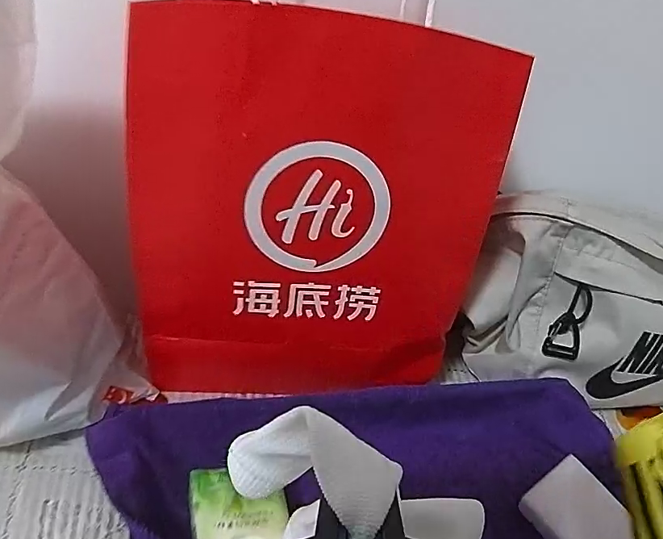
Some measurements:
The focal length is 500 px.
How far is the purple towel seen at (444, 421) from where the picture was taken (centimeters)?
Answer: 35.4
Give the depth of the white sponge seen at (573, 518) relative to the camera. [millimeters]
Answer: 260
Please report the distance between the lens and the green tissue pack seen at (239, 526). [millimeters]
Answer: 235
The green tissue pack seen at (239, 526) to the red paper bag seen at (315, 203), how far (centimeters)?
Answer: 18.6
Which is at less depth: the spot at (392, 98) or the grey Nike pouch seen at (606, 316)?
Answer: spot at (392, 98)
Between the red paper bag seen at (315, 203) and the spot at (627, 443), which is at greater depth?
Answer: red paper bag seen at (315, 203)
